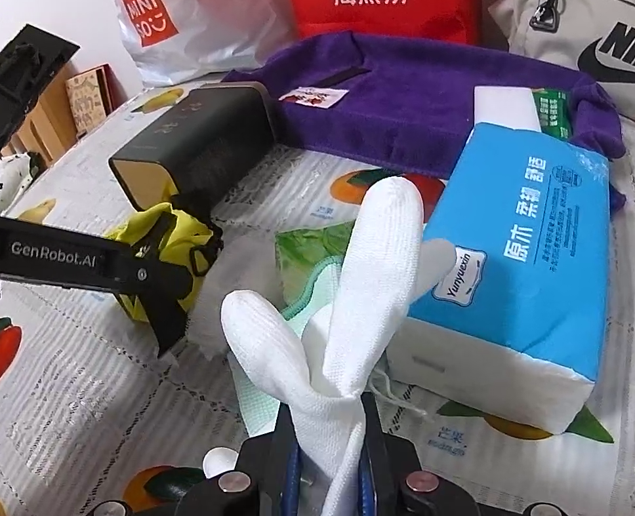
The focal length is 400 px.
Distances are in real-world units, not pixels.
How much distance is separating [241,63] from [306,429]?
51.7 cm

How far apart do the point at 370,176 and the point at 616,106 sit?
0.291 meters

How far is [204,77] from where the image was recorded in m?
0.534

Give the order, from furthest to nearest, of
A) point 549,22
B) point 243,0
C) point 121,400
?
point 243,0, point 549,22, point 121,400

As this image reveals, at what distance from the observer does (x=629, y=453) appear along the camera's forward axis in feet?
0.417

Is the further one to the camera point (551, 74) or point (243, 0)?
point (243, 0)

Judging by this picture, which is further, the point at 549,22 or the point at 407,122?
the point at 549,22

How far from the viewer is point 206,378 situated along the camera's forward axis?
20.0 centimetres

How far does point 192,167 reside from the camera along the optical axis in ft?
0.888

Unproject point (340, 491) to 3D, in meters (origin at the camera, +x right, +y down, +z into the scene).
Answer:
(0.005, 0.054, 0.082)

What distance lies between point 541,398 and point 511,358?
27 millimetres

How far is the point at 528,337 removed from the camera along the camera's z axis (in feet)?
0.410

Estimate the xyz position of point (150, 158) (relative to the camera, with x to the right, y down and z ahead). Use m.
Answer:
(-0.115, -0.071, 0.257)

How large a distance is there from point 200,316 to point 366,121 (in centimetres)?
18.2

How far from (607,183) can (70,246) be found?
0.251 metres

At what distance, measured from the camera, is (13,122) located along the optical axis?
0.386 ft

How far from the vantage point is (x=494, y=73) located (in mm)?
374

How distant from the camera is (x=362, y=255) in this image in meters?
0.112

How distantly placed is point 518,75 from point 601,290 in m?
0.325

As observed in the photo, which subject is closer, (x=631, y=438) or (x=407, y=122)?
(x=631, y=438)

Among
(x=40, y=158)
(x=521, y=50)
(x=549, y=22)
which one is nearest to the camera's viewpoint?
(x=549, y=22)

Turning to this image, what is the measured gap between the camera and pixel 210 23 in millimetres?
443

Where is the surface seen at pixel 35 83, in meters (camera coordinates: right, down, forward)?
(-0.112, -0.073, 0.122)
